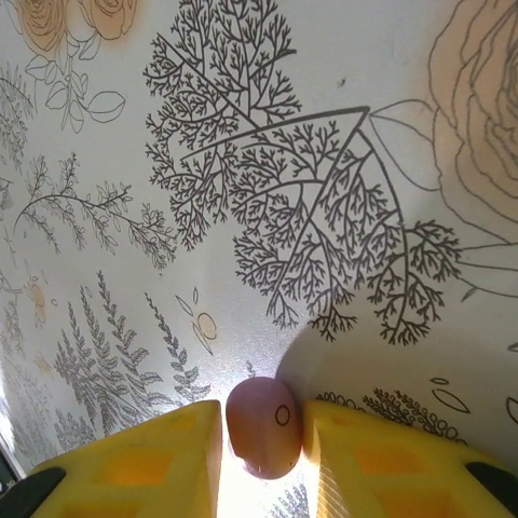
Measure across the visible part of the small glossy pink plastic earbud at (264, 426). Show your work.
Physical size ~ 2.1 cm
Edges: (264, 377), (264, 478)
Size in the image = 478 - 377 = 101 px
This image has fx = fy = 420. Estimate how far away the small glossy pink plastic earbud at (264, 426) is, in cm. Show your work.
Distance from the camera = focal length * physical size / size in the image = 420 * 2.1 / 101 = 8.7 cm
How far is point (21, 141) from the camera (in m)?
0.167
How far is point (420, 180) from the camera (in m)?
0.064
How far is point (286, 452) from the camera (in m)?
0.088
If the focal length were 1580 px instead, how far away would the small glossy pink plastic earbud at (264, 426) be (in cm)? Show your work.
Distance from the camera = focal length * physical size / size in the image = 1580 * 2.1 / 101 = 32.9 cm
